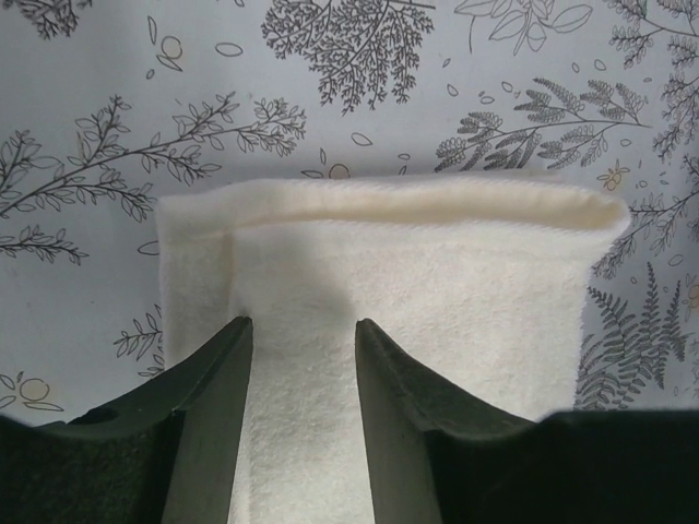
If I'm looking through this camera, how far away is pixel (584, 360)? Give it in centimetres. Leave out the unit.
24.0
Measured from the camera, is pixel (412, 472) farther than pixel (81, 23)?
No
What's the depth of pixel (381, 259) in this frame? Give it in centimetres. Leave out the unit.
16.6
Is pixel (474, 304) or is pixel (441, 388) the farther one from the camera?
pixel (474, 304)
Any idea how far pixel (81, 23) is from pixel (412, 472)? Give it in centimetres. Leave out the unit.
13.7
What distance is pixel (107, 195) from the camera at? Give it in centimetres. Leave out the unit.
13.4
